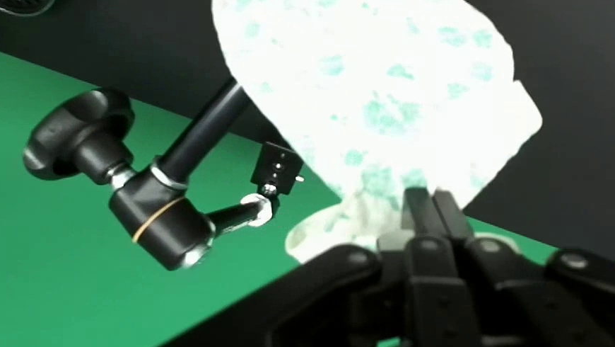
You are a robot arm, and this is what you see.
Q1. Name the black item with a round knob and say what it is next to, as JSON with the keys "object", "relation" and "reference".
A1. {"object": "black jointed arm with a round knob", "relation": "next to", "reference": "white cloth with green spots"}

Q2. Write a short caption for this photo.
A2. Robot gripper with a spotted white cloth

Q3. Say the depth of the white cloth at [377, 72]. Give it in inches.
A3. Around 7.0 inches.

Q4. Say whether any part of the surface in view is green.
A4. Yes, a large part of the surface is green.

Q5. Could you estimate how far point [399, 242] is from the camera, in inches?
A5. Around 5.6 inches.

